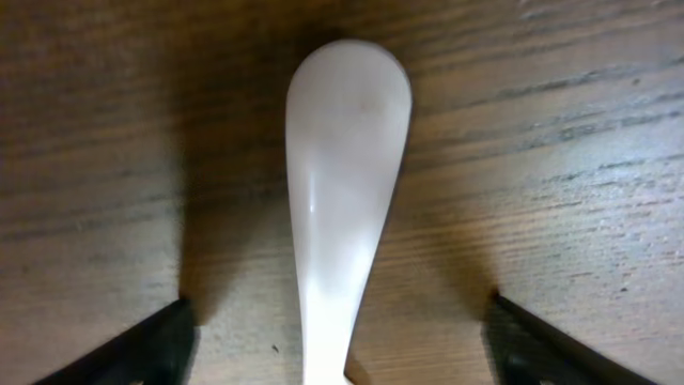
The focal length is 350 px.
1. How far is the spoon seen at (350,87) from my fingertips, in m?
0.063 m, roughly.
